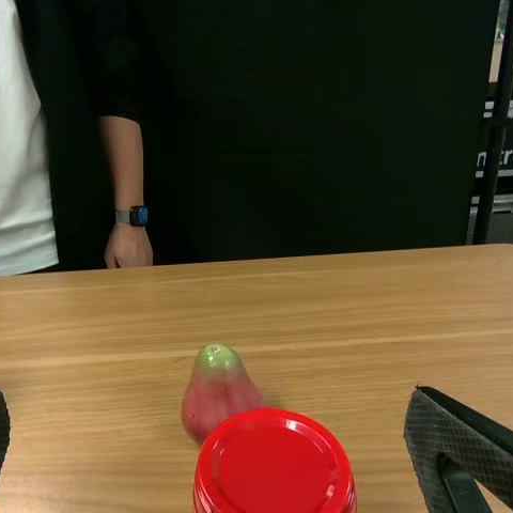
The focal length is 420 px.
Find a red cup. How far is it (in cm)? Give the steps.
Position in the image: (269, 460)
Edges: (198, 461), (347, 461)
Size in pixels = 347 − 198 = 149 px
Real size ≈ 6.0 cm
Distance from the camera = focal length × real size ÷ size in pixels = 420 × 6.0 ÷ 149 = 16.9 cm
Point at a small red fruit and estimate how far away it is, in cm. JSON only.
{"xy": [222, 390], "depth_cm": 29.1}
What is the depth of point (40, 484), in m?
0.297
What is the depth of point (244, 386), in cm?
29.9
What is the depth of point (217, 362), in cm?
29.3
